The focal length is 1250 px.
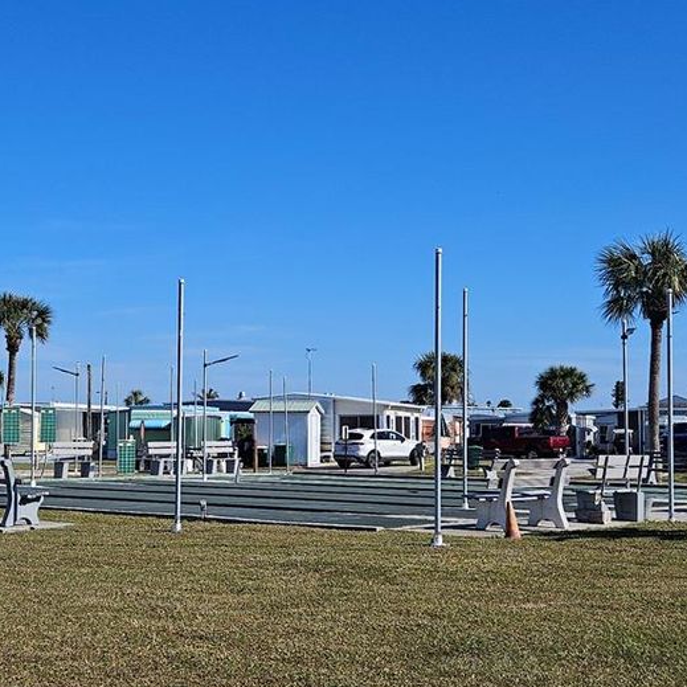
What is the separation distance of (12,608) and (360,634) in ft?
8.64

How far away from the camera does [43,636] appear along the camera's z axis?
7.68 m

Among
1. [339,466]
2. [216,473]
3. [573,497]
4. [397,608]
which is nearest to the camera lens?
[397,608]

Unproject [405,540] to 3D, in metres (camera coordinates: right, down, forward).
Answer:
(0.70, 2.23, 14.17)

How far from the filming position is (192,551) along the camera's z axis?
41.7 feet

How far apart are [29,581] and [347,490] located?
17.3m

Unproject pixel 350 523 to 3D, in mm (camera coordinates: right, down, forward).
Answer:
(90, 2472, 17171)

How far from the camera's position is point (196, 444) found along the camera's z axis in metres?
43.0

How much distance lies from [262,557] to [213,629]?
411 centimetres

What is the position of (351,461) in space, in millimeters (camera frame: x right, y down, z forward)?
(281, 4215, 44729)

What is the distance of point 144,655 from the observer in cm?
711

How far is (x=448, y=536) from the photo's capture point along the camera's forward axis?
14.8 meters

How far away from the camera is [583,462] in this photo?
43.2 meters

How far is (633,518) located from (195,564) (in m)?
7.83

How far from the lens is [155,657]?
7.08m

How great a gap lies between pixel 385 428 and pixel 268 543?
4489 centimetres

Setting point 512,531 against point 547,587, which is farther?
point 512,531

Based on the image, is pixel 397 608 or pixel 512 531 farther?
pixel 512 531

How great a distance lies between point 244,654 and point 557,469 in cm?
995

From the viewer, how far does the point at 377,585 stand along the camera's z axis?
10121mm

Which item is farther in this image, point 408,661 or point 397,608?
point 397,608

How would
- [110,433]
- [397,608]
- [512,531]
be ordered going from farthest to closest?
[110,433] → [512,531] → [397,608]

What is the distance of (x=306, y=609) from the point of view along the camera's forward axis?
28.9 ft
